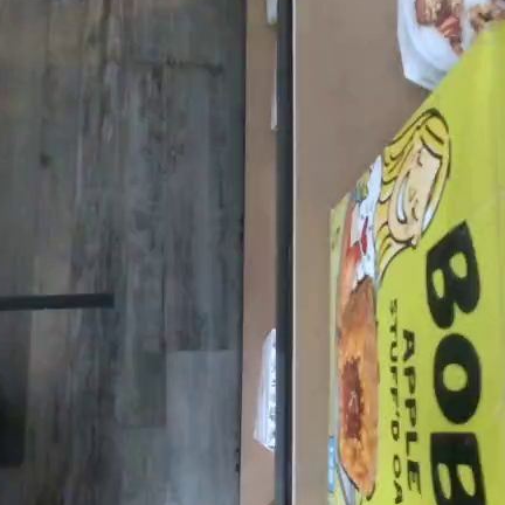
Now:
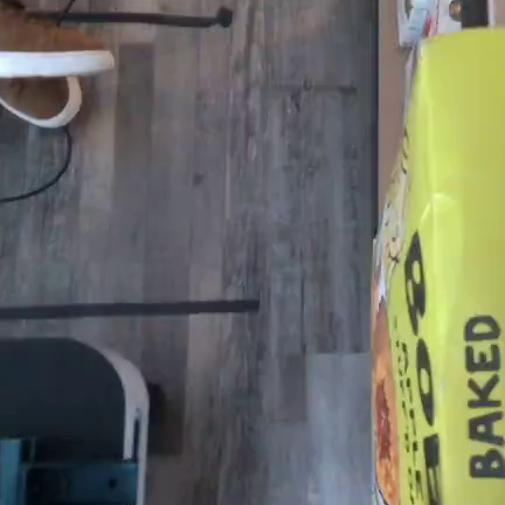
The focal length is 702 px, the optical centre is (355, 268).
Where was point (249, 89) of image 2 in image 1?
[105, 64]
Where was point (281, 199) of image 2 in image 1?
[140, 184]
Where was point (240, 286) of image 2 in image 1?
[92, 280]
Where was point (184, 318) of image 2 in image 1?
[25, 314]
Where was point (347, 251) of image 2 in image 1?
[214, 242]
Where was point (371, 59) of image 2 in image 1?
[241, 37]
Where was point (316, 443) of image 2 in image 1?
[175, 448]
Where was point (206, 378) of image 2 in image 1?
[51, 380]
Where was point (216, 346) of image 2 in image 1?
[64, 345]
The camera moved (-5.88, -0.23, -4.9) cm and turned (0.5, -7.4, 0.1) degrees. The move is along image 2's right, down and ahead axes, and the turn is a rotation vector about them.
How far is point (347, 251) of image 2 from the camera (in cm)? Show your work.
In image 1: (214, 242)
Lens distortion: small
Without the rotation = (214, 242) rotated by (-0.5, 7.4, -0.1) degrees = (306, 249)
Parallax in x = 306 - 347 = -41 px
Pixels from centre = 306 - 355 = -49 px
Depth = (focal length * move right - pixels from centre * move ahead) / parallax = (702 * (-5.88) - (-49) * (-4.9)) / (-41) = (-4127.76 - 240.1) / (-41) = -4367.86 / (-41) = 106.5 cm
